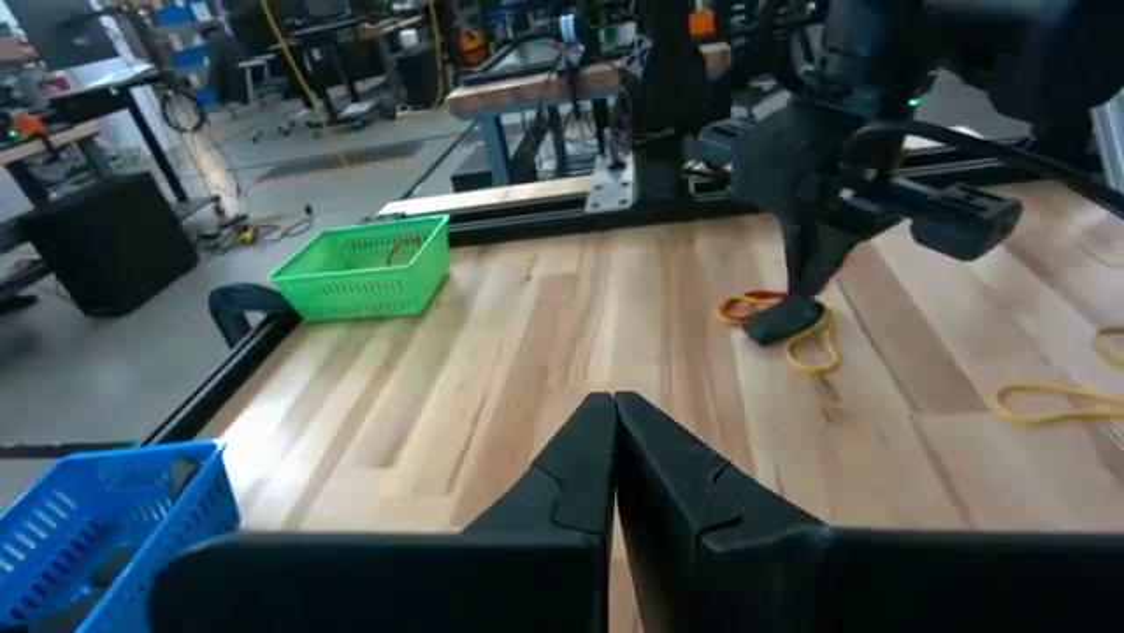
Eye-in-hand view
Question: Quick check: is the green basket at (369, 271) less than 30 cm wide? Return a boolean.
Answer: True

Question: Left or right: which way does the green basket at (369, 271) travel to reach the blue basket at (99, 507) in this shot?
Answer: left

Question: Which direction in the image, down or up, should the blue basket at (99, 507) be moved toward the green basket at (369, 271)?
Answer: up

